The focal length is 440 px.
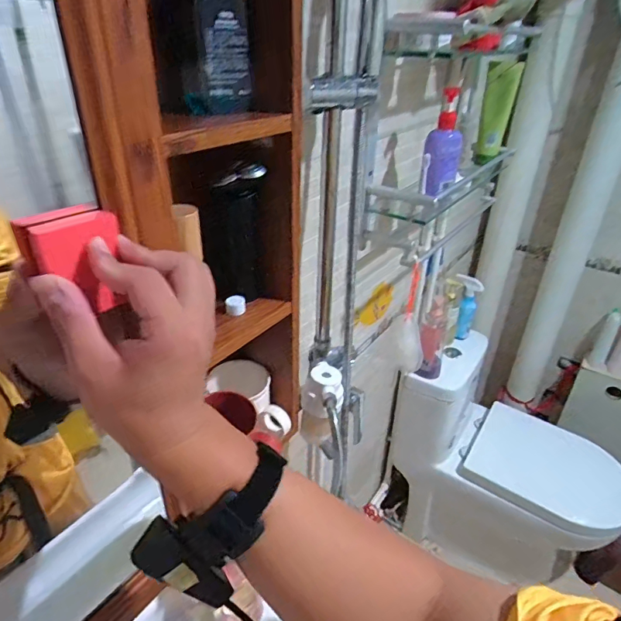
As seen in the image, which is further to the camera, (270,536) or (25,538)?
(25,538)

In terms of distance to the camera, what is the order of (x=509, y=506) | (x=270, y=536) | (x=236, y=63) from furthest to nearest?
(x=509, y=506) > (x=236, y=63) > (x=270, y=536)

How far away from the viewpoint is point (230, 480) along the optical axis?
28.3 cm

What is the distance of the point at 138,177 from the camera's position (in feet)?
0.954

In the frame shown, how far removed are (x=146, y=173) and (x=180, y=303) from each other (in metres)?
0.092

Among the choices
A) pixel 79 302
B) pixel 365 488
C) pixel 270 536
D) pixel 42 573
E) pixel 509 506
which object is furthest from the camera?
pixel 365 488

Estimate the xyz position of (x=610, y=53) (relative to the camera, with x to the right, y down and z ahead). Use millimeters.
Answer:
(781, -670, 1158)

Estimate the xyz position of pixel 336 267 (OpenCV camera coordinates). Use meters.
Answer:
(0.046, -0.076, 0.782)

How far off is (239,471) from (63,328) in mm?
138

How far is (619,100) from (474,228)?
1.578 ft

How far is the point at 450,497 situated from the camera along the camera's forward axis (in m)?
1.481

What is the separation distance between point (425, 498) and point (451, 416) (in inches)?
13.69

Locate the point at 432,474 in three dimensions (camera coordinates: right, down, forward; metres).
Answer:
(0.410, 0.550, 1.495)

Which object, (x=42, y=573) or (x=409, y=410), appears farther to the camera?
(x=409, y=410)

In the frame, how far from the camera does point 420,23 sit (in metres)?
0.620

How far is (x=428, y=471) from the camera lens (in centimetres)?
150.7

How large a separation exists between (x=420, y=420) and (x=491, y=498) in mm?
306

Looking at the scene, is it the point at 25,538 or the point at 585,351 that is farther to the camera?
the point at 585,351

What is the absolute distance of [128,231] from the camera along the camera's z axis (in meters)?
0.300

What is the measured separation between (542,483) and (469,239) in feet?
2.518

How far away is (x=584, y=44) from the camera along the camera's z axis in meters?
1.212

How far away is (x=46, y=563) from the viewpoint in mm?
759

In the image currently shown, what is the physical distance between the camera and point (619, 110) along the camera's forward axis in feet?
3.853
